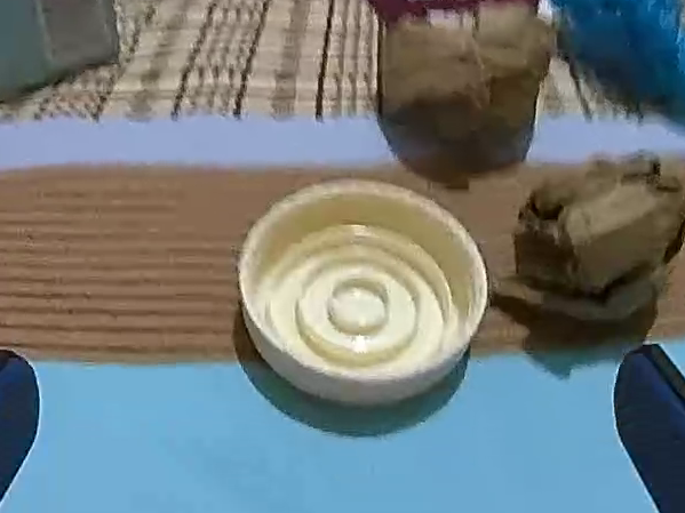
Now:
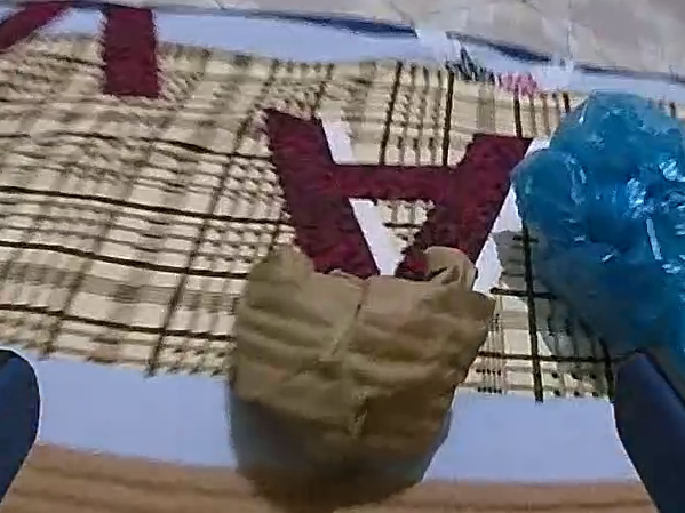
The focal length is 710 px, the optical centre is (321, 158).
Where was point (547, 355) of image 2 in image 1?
[588, 93]
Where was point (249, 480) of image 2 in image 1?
[408, 169]
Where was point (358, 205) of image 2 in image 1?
[434, 17]
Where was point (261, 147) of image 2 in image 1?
out of view
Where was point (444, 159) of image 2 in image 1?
out of view
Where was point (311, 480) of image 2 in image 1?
[450, 165]
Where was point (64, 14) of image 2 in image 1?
out of view
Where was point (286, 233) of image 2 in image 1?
hidden
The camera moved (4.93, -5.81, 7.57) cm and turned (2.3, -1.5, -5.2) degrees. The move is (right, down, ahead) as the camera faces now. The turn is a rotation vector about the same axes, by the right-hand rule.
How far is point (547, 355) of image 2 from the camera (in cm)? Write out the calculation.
In image 1: (588, 93)
Lens distortion: too large to triangulate
Depth by eye ~ 18.3 cm
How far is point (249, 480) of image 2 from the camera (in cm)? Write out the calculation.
In image 1: (408, 169)
Lens distortion: too large to triangulate
Depth by eye ~ 14.9 cm
